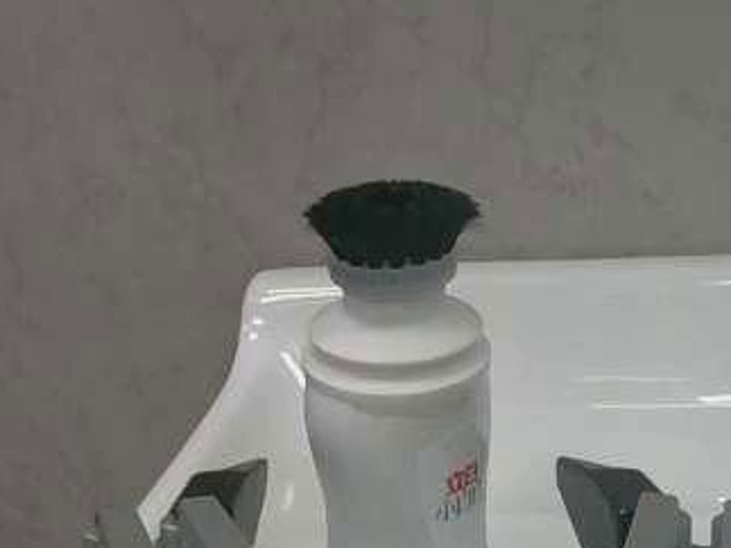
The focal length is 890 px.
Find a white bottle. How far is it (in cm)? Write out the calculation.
Pixel: (394, 361)
Edges: (307, 411), (488, 408)
Span in pixels = √((488 − 307)² + (411 − 408)²) = 181 px
Physical span ≈ 3.7 cm
Distance from the camera = focal length × physical span / span in pixels = 890 × 3.7 / 181 = 18.2 cm
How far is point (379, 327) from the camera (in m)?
0.172
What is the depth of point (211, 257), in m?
0.400
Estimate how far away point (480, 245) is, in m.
0.375
